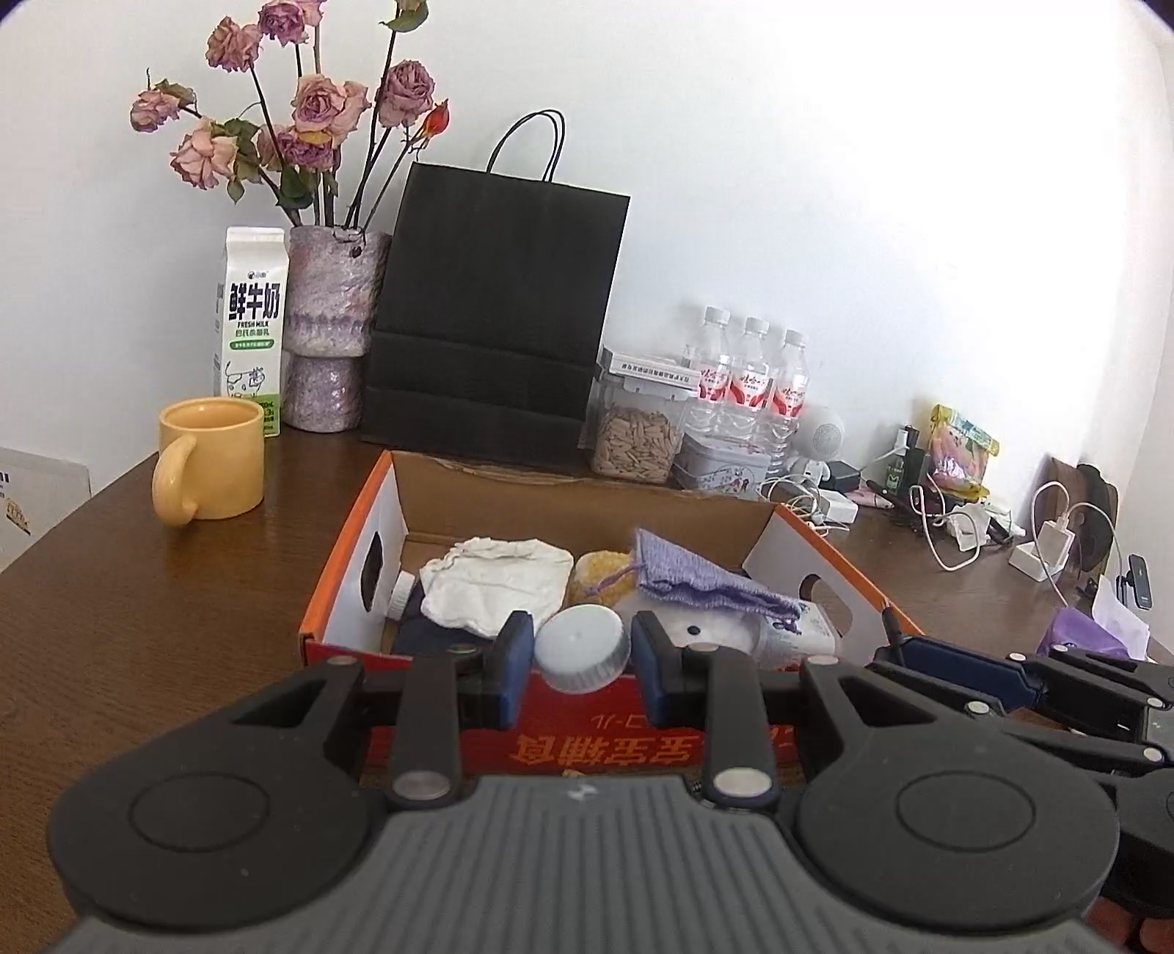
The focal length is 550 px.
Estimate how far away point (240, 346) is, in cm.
47.7
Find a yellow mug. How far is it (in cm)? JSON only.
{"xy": [210, 472], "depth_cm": 34.1}
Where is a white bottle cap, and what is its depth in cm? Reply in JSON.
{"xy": [405, 581], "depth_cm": 30.5}
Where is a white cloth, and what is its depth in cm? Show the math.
Pixel: (483, 577)
Endpoints: (423, 586), (564, 590)
Size in the image = sqrt((564 - 423)^2 + (590 - 586)^2) = 141 px
Real size: about 7.7 cm
Depth = focal length * real size / size in the image = 550 * 7.7 / 141 = 30.0 cm
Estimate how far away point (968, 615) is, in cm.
47.4
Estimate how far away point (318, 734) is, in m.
0.066
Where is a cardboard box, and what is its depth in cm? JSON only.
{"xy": [417, 505], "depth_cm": 39.5}
